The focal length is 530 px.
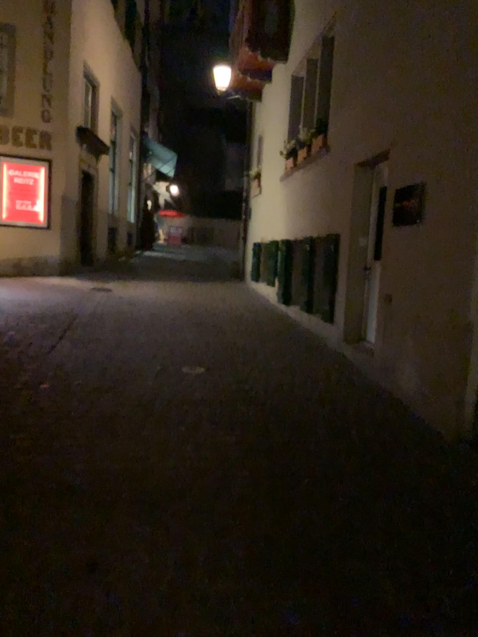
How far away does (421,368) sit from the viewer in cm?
385

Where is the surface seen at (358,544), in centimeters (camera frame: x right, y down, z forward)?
(49, 95, 216)

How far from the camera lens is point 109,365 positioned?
4477 millimetres

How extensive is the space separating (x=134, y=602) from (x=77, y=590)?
0.70 feet

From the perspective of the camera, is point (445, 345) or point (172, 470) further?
point (445, 345)

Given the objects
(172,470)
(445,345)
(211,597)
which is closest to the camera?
(211,597)

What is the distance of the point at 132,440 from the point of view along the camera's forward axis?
307cm

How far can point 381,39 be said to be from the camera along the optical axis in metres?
4.74

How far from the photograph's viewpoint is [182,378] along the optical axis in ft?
14.0

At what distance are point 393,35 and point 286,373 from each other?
9.80 ft

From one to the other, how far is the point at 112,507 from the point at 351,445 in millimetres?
1467

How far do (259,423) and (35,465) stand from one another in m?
1.37

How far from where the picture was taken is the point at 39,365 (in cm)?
433

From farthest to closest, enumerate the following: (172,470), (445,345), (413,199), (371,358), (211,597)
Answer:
(371,358), (413,199), (445,345), (172,470), (211,597)

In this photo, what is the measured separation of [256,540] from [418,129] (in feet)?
10.5

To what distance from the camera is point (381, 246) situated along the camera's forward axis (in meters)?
4.76

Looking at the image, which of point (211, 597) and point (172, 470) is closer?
point (211, 597)

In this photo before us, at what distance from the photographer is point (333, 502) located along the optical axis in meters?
2.48

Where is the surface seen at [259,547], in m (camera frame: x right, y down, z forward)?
(0.08, 0.94, 2.12)

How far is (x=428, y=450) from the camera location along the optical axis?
3090mm

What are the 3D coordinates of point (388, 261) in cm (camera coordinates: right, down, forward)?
(129, -43, 458)

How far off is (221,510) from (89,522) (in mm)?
568
